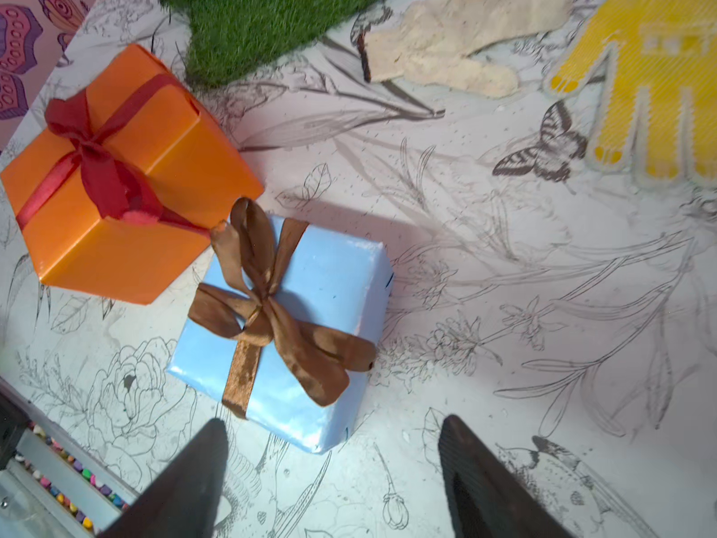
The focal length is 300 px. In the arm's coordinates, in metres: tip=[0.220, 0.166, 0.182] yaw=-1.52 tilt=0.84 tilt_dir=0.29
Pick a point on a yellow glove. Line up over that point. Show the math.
Yellow glove: pixel (684, 101)
Where the gripper would land: (386, 401)
Error right in the image ≈ 0.257 m
Error up in the image ≈ 0.218 m
Image right, in the arm's axes = (cos(yaw), sin(yaw)) = (cos(-1.52), sin(-1.52)) = (0.051, -0.999)
Image up, in the arm's axes = (-sin(yaw), cos(yaw)) = (0.999, 0.051)
Move = error right * image right + error up * image up = 0.257 * (0.051, -0.999) + 0.218 * (0.999, 0.051) = (0.231, -0.246) m
Goal = tip + move = (0.220, 0.166) + (0.231, -0.246) = (0.451, -0.080) m
Length of the move = sqrt(0.231^2 + (-0.246)^2) = 0.337 m
Lined up to begin with (within 0.02 m)? 0.337 >= 0.02, so no
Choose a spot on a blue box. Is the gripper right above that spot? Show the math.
Blue box: pixel (338, 281)
Where the gripper would land: (386, 401)
Error right in the image ≈ -0.020 m
Error up in the image ≈ 0.075 m
Image right, in the arm's axes = (cos(yaw), sin(yaw)) = (cos(-1.52), sin(-1.52)) = (0.051, -0.999)
Image up, in the arm's axes = (-sin(yaw), cos(yaw)) = (0.999, 0.051)
Move = error right * image right + error up * image up = -0.020 * (0.051, -0.999) + 0.075 * (0.999, 0.051) = (0.074, 0.024) m
Goal = tip + move = (0.220, 0.166) + (0.074, 0.024) = (0.294, 0.190) m
Length of the move = sqrt(0.074^2 + 0.024^2) = 0.078 m
Lined up (within 0.02 m)? 0.078 >= 0.02, so no
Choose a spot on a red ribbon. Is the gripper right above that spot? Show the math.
Red ribbon: pixel (120, 191)
Where the gripper would land: (386, 401)
Error right in the image ≈ -0.169 m
Error up in the image ≈ 0.134 m
Image right, in the arm's axes = (cos(yaw), sin(yaw)) = (cos(-1.52), sin(-1.52)) = (0.051, -0.999)
Image up, in the arm's axes = (-sin(yaw), cos(yaw)) = (0.999, 0.051)
Move = error right * image right + error up * image up = -0.169 * (0.051, -0.999) + 0.134 * (0.999, 0.051) = (0.125, 0.176) m
Goal = tip + move = (0.220, 0.166) + (0.125, 0.176) = (0.345, 0.342) m
Length of the move = sqrt(0.125^2 + 0.176^2) = 0.216 m
Lined up (within 0.02 m)? 0.216 >= 0.02, so no
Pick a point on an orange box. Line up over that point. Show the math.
Orange box: pixel (93, 254)
Where the gripper would land: (386, 401)
Error right in the image ≈ -0.227 m
Error up in the image ≈ 0.107 m
Image right, in the arm's axes = (cos(yaw), sin(yaw)) = (cos(-1.52), sin(-1.52)) = (0.051, -0.999)
Image up, in the arm's axes = (-sin(yaw), cos(yaw)) = (0.999, 0.051)
Move = error right * image right + error up * image up = -0.227 * (0.051, -0.999) + 0.107 * (0.999, 0.051) = (0.095, 0.232) m
Goal = tip + move = (0.220, 0.166) + (0.095, 0.232) = (0.315, 0.398) m
Length of the move = sqrt(0.095^2 + 0.232^2) = 0.251 m
Lined up to begin with (within 0.02 m)? 0.251 >= 0.02, so no
